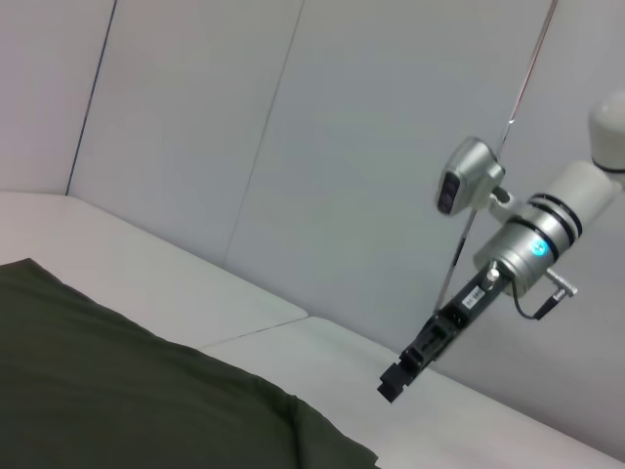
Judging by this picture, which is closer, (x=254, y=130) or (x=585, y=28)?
(x=585, y=28)

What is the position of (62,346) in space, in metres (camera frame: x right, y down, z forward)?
(-0.234, 0.104, 0.576)

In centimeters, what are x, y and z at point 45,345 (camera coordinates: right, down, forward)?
(-24.6, 10.2, 56.7)

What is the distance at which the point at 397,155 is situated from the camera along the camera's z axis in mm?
912

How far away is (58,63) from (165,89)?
0.603ft

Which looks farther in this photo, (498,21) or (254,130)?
(254,130)

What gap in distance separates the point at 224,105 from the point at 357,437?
0.64m

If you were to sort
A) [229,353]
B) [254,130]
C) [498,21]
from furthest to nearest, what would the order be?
[254,130]
[498,21]
[229,353]

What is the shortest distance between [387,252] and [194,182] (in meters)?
0.38

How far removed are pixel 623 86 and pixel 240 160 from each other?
0.58 m

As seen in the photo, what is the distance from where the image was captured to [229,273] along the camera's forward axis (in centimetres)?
103.3

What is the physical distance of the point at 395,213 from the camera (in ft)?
3.00

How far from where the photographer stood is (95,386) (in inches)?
20.81

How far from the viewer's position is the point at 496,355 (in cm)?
85.8

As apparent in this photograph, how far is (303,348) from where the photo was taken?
79.5 centimetres

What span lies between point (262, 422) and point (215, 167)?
0.59 metres

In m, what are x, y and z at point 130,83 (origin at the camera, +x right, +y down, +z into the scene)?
(-0.326, -0.287, 1.114)

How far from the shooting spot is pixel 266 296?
3.177 ft

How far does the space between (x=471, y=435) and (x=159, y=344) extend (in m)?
0.37

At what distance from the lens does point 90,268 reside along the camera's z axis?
0.82 metres

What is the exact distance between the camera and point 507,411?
2.684 ft

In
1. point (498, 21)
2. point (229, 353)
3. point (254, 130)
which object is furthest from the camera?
point (254, 130)

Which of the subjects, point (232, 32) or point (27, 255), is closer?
point (27, 255)
